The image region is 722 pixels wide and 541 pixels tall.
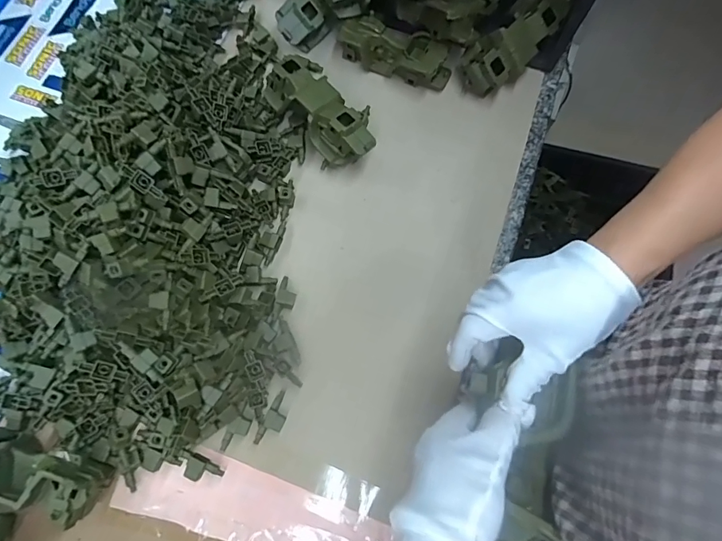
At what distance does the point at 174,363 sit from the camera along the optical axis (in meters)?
0.489

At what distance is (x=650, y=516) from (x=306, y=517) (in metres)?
0.412

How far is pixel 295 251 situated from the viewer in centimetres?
58.9

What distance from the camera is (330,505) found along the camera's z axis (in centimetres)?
50.9

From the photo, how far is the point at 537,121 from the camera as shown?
26.39 inches

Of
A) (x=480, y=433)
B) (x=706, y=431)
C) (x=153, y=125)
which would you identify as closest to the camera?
(x=706, y=431)

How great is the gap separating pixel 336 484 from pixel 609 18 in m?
1.507

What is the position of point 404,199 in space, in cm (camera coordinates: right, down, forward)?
(6.3, -10.8, 63.1)

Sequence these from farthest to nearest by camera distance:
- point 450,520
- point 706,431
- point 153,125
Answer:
point 153,125 → point 450,520 → point 706,431

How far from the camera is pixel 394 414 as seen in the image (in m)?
0.545

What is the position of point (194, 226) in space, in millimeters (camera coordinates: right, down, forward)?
(-207, -55, 505)

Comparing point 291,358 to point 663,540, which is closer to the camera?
point 663,540

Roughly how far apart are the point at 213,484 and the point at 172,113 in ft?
1.595

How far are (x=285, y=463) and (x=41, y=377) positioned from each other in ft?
1.032

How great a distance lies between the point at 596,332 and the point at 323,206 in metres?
0.417

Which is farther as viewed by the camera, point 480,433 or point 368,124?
point 368,124

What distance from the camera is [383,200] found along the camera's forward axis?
62.7 cm

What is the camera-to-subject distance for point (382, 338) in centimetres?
58.5

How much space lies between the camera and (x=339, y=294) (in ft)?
1.931

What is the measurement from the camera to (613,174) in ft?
3.768

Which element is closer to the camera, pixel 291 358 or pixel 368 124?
pixel 291 358

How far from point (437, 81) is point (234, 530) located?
0.684 meters

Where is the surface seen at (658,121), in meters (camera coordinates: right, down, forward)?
(0.925, -0.467, 1.341)
